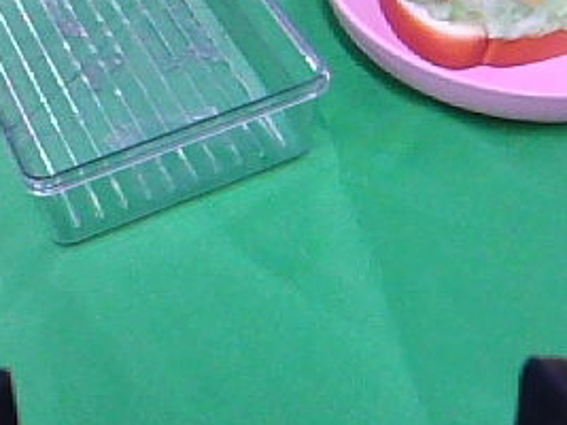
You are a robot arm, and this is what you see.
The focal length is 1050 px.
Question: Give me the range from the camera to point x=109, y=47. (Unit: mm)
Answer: 511 mm

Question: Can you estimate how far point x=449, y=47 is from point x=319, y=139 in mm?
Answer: 76 mm

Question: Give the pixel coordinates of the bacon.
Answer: Bacon not found

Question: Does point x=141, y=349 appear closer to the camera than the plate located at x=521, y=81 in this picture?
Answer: Yes

